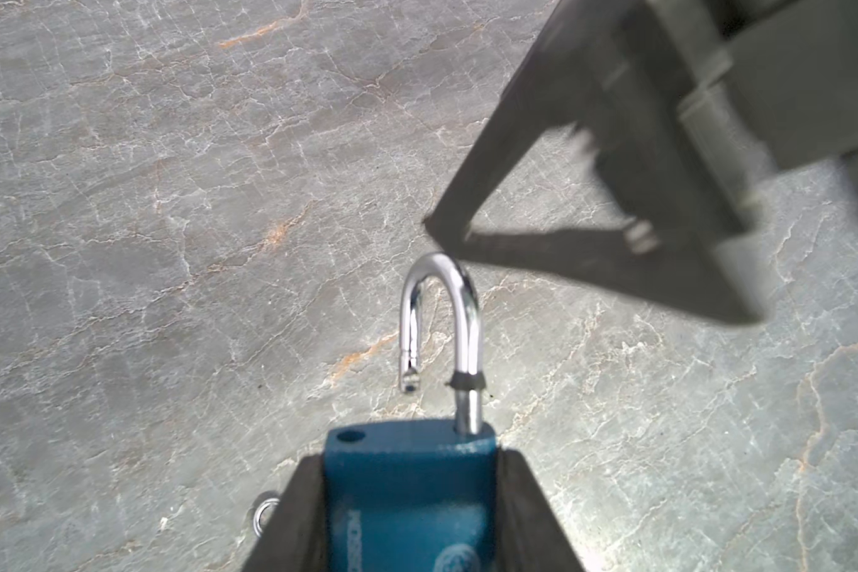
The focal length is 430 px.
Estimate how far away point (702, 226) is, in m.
0.074
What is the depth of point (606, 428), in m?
0.300
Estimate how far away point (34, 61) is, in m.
0.325
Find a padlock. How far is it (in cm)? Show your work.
Pixel: (409, 475)
Edge pixels: (326, 441), (495, 435)
Apparent size = √((495 - 326)² + (441 - 435)²) = 169 px
True size ≈ 3.5 cm
Depth = focal length × true size / apparent size = 430 × 3.5 / 169 = 8.9 cm
